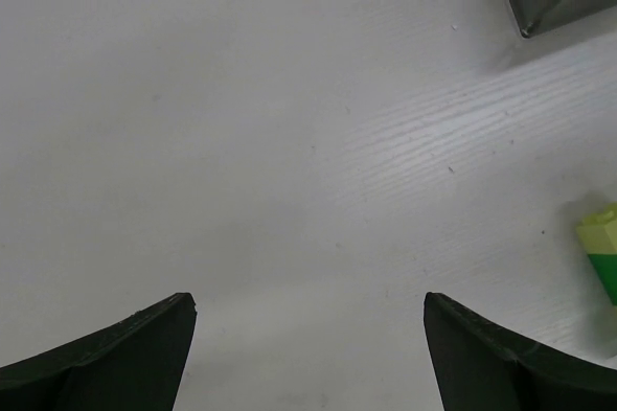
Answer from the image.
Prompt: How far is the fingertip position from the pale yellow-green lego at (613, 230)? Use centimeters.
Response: 19.8

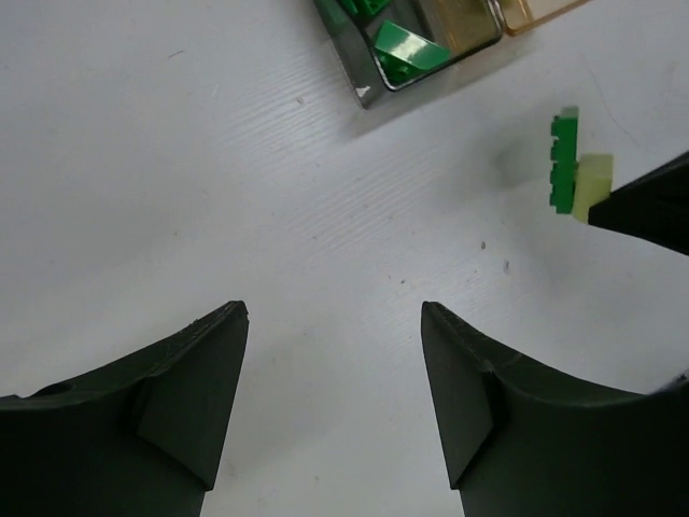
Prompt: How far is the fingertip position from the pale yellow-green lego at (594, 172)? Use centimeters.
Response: 20.5

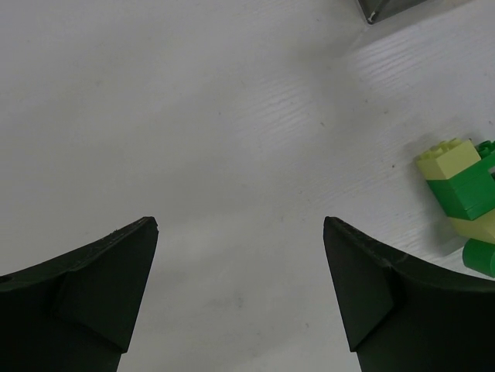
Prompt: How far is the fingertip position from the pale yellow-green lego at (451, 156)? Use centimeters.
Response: 19.2

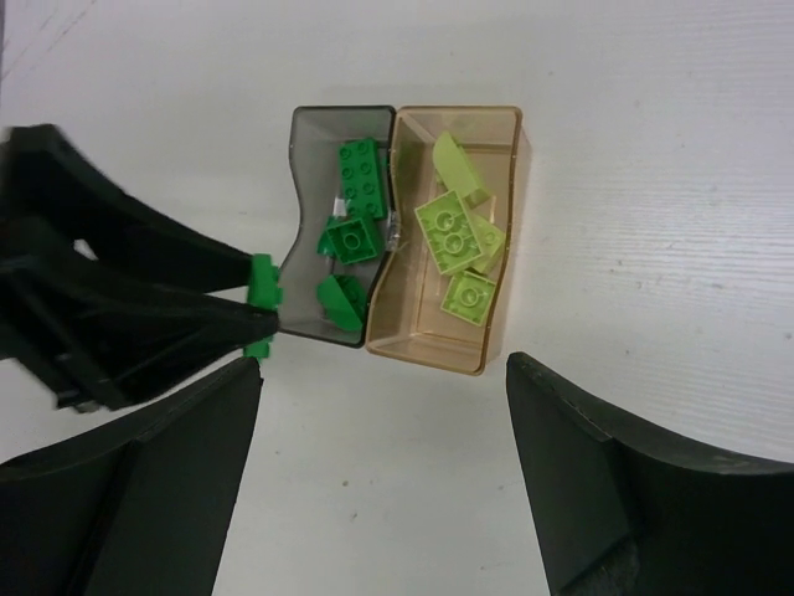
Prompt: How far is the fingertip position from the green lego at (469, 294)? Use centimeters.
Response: 19.9

